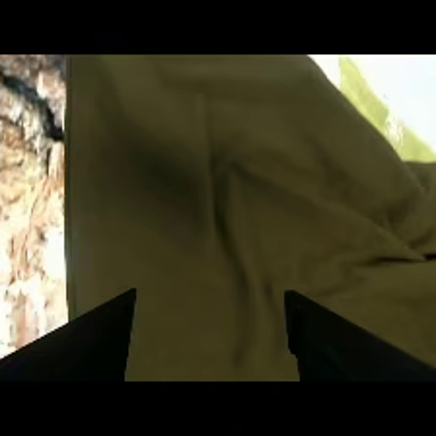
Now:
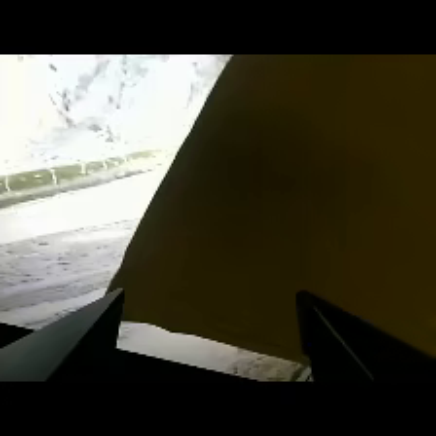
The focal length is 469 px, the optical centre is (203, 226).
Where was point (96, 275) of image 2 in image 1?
out of view
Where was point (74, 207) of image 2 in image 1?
out of view
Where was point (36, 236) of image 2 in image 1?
out of view
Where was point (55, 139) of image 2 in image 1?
out of view
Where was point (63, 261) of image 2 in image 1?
out of view
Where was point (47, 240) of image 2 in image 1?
out of view
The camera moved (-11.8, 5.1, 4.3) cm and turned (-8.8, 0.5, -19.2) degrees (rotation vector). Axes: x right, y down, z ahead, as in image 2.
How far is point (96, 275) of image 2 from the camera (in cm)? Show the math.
Same point in image 1: out of view, so can't triangulate
Depth ≈ 34.4 cm
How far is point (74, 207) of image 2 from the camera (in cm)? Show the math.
Same point in image 1: out of view, so can't triangulate
Depth ≈ 31.7 cm
